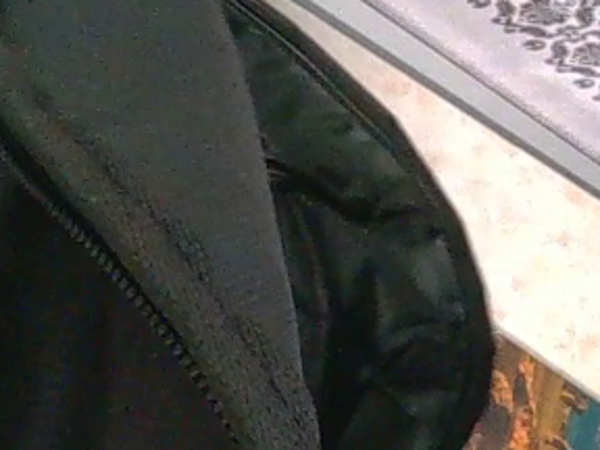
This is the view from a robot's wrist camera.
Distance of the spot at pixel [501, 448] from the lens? 56.0 centimeters
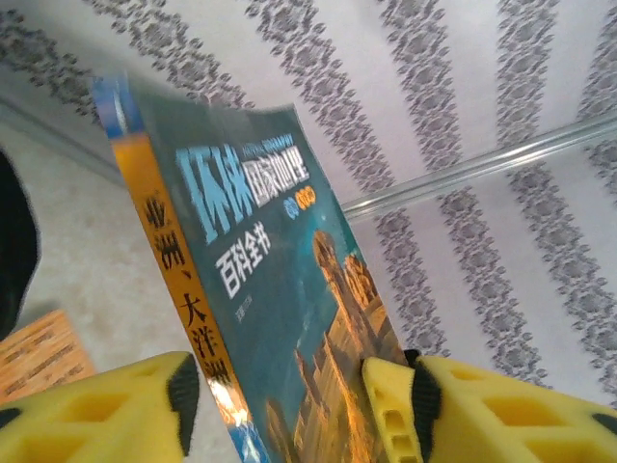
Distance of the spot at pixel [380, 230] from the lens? 81.0 centimeters
